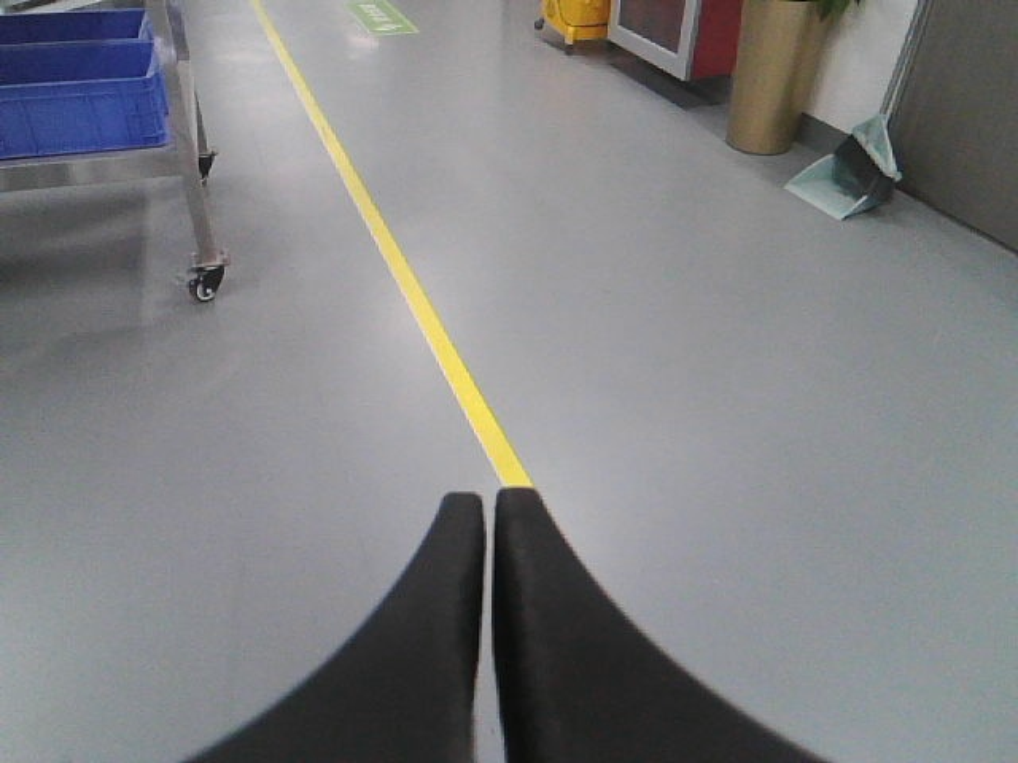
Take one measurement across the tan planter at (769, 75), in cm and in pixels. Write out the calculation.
Real size ~ 26.0 cm
Endpoints: (736, 71), (813, 82)
Size in pixels = sqrt((813 - 736)**2 + (82 - 71)**2) = 78 px
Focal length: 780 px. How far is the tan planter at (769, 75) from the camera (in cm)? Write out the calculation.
Distance = focal length * real size / size in pixels = 780 * 26.0 / 78 = 260.0 cm
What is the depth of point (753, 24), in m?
2.640
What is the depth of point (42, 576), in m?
1.279
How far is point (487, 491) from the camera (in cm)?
144.9
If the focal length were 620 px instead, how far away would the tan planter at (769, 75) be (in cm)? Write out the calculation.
Distance = focal length * real size / size in pixels = 620 * 26.0 / 78 = 206.7 cm
